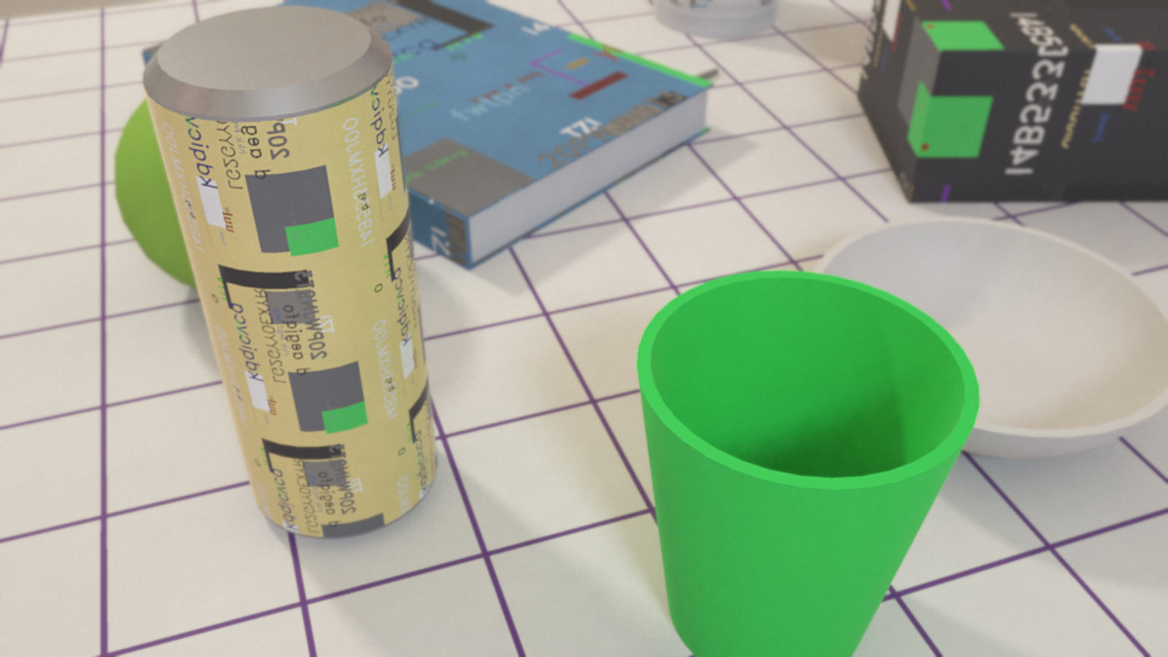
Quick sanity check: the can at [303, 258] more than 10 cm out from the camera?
yes
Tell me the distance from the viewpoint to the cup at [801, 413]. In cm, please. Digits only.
27.5
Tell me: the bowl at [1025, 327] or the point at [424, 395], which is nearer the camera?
point at [424, 395]
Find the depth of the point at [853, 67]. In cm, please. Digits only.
54.3
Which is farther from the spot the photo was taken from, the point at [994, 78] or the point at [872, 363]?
point at [994, 78]
